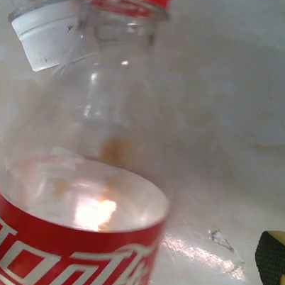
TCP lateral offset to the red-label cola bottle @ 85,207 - left 1.1 cm
